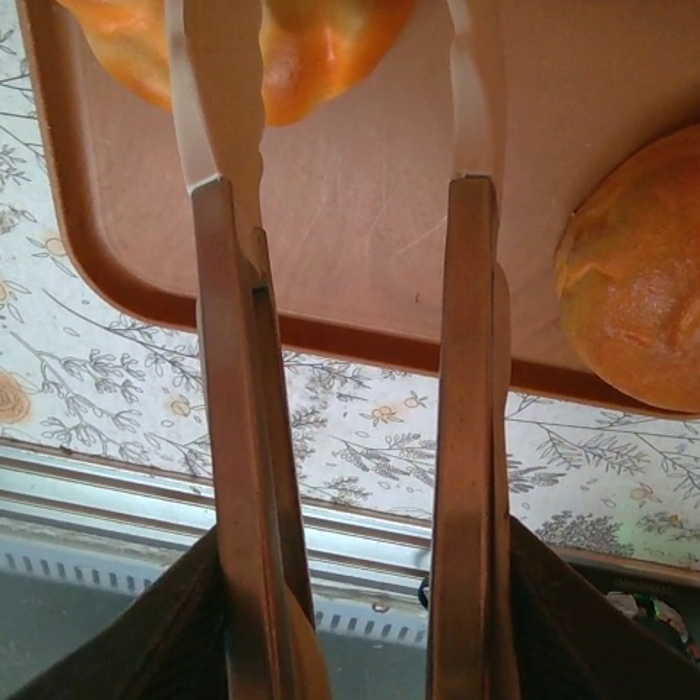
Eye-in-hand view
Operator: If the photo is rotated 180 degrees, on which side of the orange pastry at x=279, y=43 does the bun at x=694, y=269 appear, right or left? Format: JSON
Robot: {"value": "left"}
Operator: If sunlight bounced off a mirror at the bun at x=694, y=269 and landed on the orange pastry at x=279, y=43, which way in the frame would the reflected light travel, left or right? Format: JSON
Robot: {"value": "left"}
